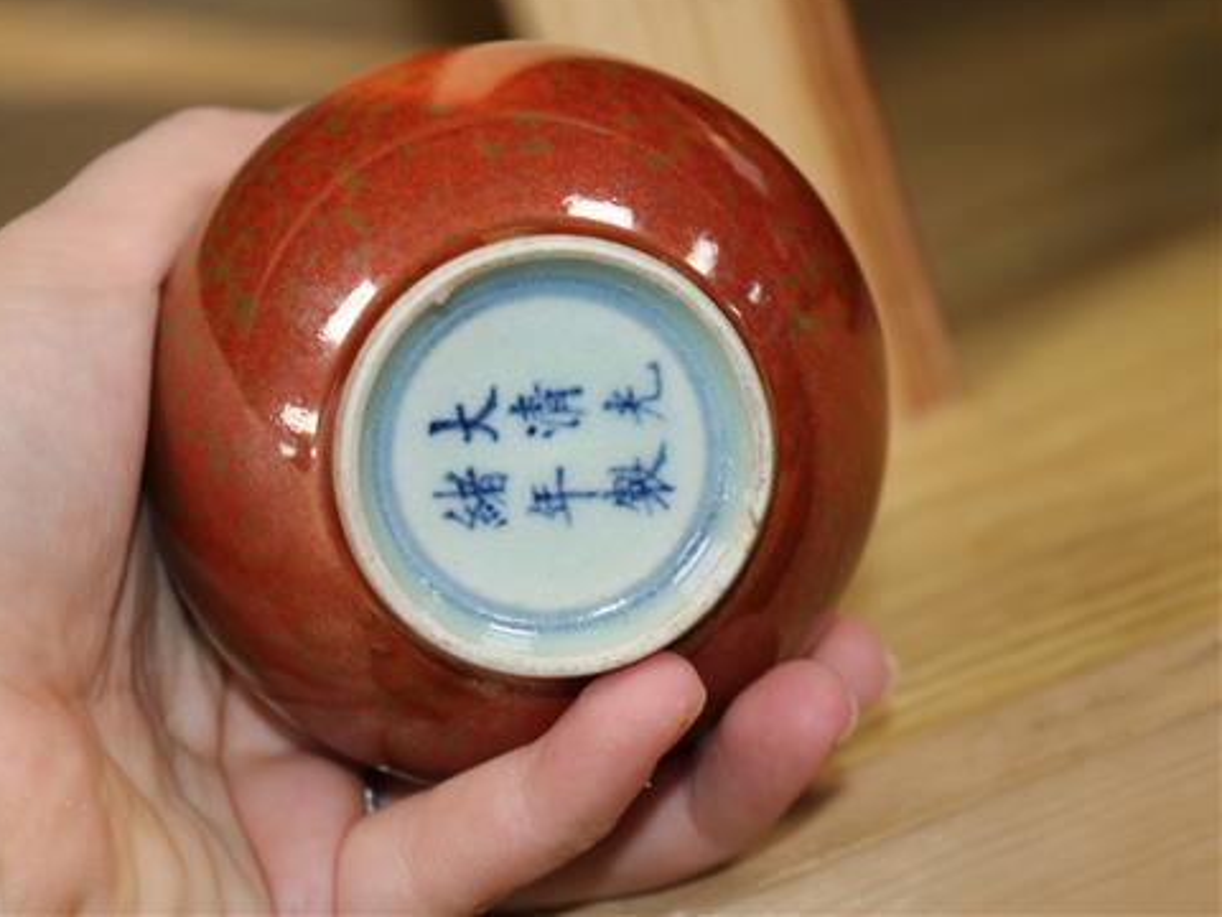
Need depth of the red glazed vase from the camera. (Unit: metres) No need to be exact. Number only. 0.35
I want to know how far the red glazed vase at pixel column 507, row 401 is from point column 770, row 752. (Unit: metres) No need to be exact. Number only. 0.06
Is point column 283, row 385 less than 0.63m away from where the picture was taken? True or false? true
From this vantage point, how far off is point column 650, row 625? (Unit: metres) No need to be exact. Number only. 0.35
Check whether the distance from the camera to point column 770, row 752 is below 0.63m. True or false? true
